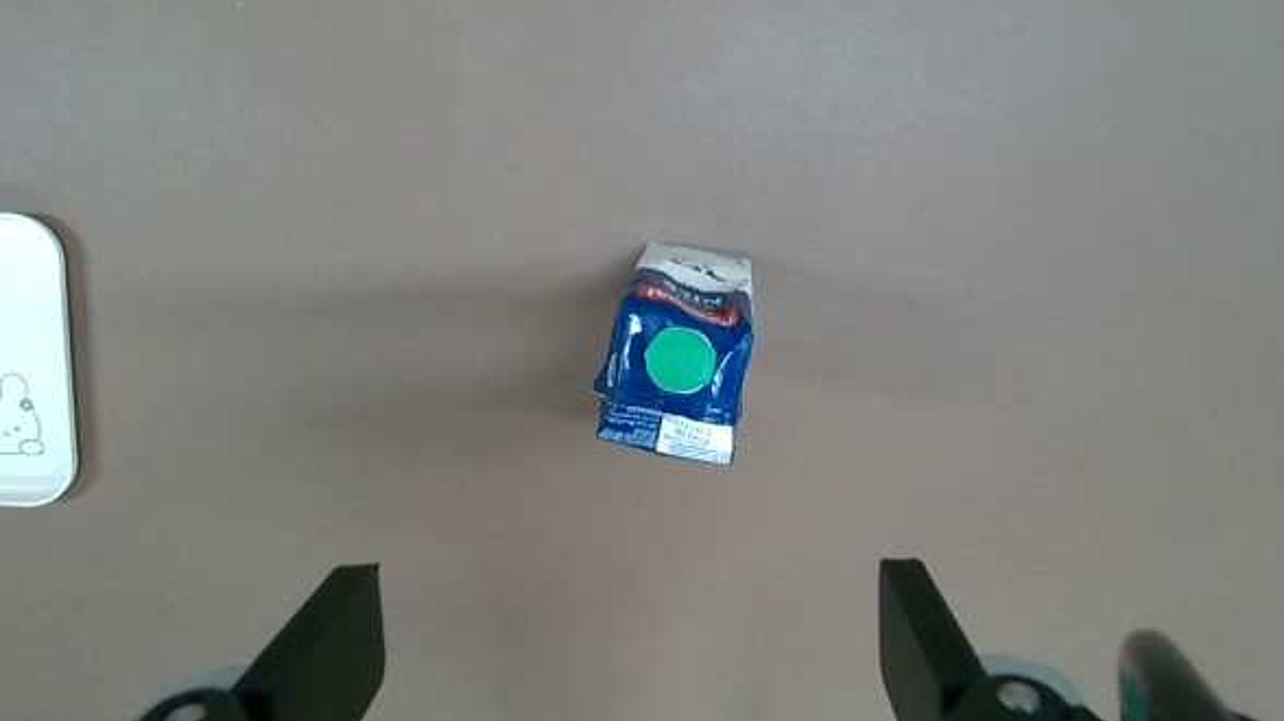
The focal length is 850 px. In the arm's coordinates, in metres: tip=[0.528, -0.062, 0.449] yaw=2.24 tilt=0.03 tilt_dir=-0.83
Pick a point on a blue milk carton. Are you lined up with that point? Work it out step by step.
Blue milk carton: at (669, 383)
Going straight down, the gripper lands at: (676, 327)
Gap right in the picture ≈ -0.003 m
Gap up in the picture ≈ -0.026 m
Picture right, in the arm's axes = (cos(yaw), sin(yaw)) = (cos(2.24), sin(2.24)) = (-0.620, 0.784)
Picture up, in the arm's axes = (-sin(yaw), cos(yaw)) = (-0.784, -0.620)
Move = gap right · picture right + gap up · picture up = -0.003 · (-0.620, 0.784) + (-0.026) · (-0.784, -0.620) = (0.022, 0.014) m
Target = tip + move = (0.528, -0.062) + (0.022, 0.014) = (0.550, -0.048) m
Distance to move = √(0.022² + 0.014²) = 0.026 m
Lined up (within 0.02 m)? 0.026 ≥ 0.02, so no
